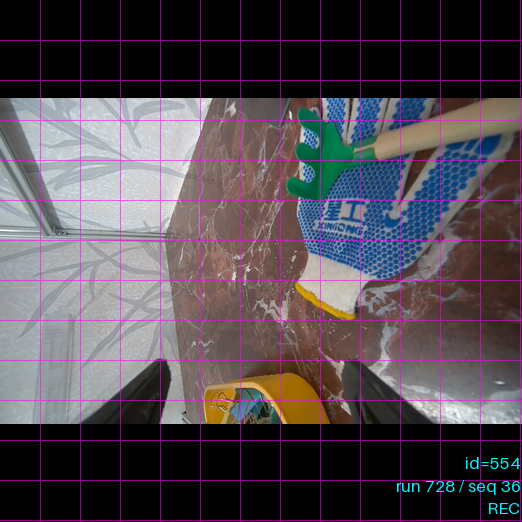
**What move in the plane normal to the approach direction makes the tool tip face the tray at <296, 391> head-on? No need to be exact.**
It needs 4 cm right and 12 cm down.

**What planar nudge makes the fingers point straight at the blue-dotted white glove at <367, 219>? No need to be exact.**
Just 10 cm right and 5 cm up.

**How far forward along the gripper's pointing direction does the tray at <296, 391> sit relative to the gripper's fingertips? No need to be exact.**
Approx. 6 cm.

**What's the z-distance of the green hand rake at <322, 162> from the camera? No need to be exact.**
Around 19 cm.

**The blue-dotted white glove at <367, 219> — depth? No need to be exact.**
16 cm from the camera.

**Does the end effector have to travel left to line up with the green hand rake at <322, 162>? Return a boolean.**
False

